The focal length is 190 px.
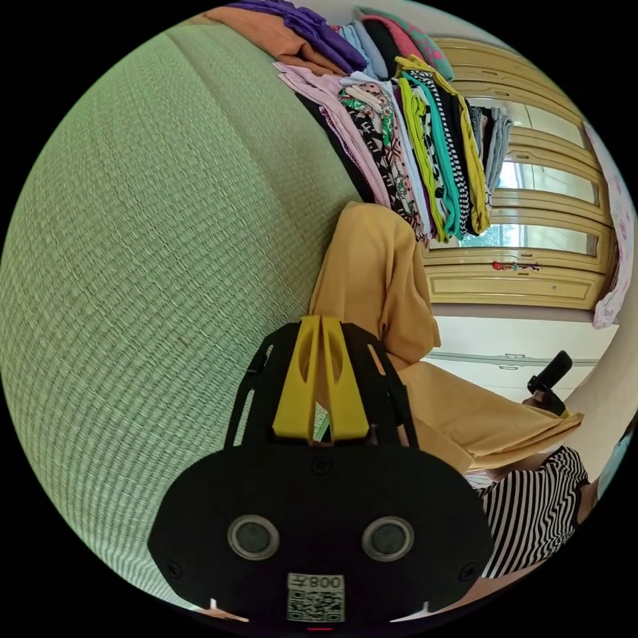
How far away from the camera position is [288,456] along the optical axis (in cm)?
4.9

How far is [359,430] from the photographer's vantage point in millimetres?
62

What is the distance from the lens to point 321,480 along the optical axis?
0.042m

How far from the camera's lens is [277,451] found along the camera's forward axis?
50mm

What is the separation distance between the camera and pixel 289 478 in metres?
0.043
